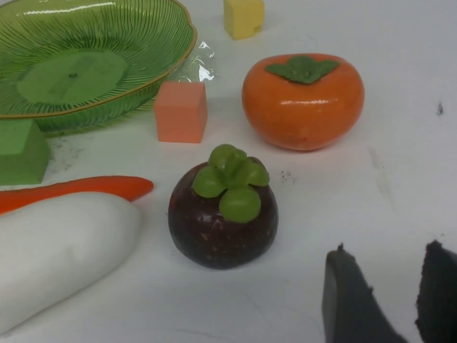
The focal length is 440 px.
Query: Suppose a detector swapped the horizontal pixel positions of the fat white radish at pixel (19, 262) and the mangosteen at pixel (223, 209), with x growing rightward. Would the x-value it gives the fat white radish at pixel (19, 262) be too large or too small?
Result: Too large
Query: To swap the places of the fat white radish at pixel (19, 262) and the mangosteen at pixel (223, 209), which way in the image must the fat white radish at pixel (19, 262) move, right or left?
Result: Right
